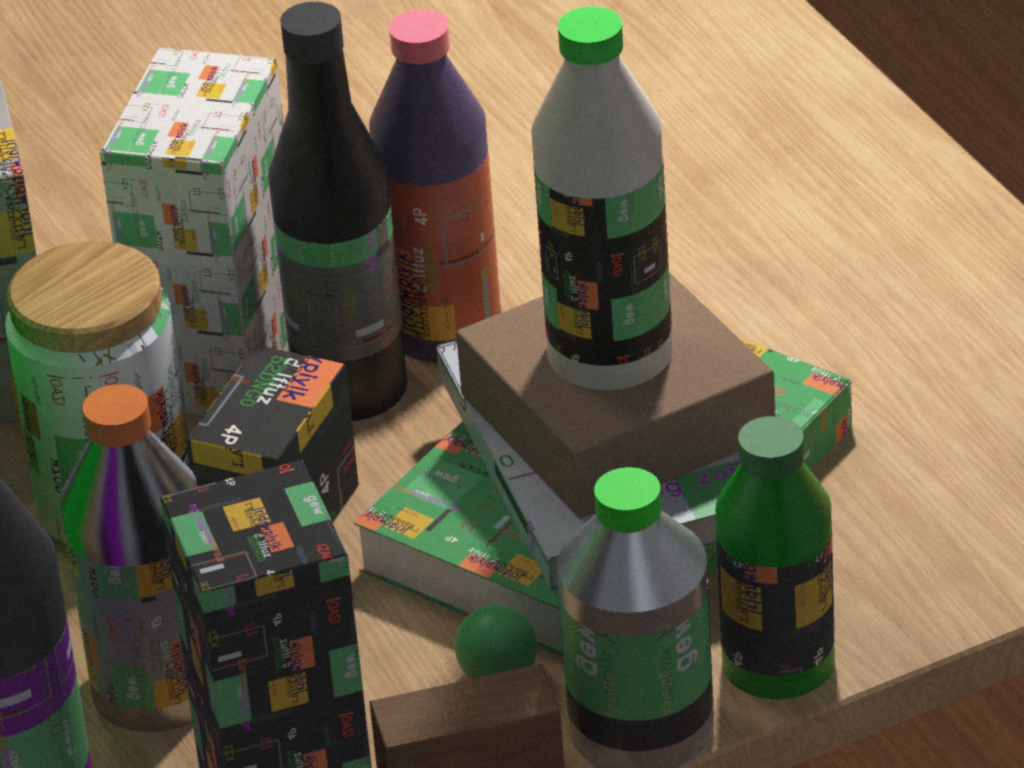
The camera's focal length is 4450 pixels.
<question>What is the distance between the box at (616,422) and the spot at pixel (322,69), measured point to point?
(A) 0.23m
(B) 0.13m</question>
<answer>(A)</answer>
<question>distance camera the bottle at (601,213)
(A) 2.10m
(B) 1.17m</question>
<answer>(A)</answer>
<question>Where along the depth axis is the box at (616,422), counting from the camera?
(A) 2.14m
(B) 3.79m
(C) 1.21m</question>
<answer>(A)</answer>
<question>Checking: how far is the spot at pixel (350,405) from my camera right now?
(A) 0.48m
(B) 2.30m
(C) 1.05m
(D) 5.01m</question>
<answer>(B)</answer>
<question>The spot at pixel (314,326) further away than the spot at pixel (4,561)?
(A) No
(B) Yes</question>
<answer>(B)</answer>
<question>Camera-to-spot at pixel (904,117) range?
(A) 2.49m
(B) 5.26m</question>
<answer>(A)</answer>
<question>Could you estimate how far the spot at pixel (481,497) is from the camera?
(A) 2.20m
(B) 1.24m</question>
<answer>(A)</answer>
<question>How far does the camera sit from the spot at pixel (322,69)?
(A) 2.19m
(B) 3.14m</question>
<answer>(A)</answer>
